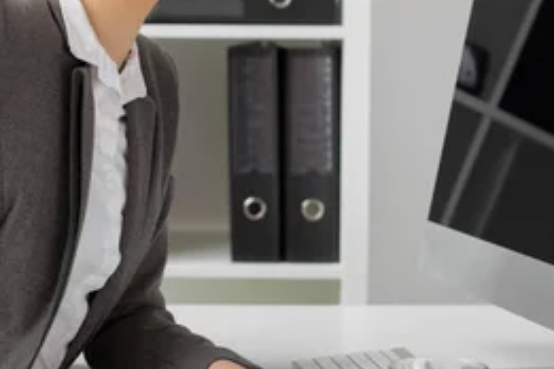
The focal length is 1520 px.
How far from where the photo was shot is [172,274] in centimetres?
251

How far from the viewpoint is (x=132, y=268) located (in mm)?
1635

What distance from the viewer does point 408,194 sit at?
287 cm

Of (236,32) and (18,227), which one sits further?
(236,32)

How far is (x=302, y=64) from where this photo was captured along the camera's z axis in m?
2.54

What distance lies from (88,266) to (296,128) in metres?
1.02

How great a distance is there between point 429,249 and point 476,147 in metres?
0.16

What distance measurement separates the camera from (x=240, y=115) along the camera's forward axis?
8.37ft

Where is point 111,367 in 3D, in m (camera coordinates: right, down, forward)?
(-0.18, 0.20, 1.63)

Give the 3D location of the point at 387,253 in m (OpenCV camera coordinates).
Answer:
(0.21, 0.13, 2.88)

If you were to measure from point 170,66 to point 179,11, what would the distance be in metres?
0.79

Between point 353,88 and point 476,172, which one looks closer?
point 476,172

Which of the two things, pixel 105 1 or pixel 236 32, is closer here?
pixel 105 1

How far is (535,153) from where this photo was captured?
5.32 ft

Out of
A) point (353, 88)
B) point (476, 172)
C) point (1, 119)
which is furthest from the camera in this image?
point (353, 88)

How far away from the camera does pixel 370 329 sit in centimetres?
193

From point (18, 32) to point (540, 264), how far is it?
58cm

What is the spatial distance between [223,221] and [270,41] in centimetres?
40

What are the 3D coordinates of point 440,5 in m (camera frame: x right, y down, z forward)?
(0.30, -0.33, 2.83)

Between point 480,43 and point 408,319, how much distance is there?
0.40 meters

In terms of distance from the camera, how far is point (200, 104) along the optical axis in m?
2.82

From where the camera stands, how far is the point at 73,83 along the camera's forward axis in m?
1.51

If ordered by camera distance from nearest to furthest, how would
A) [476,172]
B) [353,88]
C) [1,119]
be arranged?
[1,119] → [476,172] → [353,88]
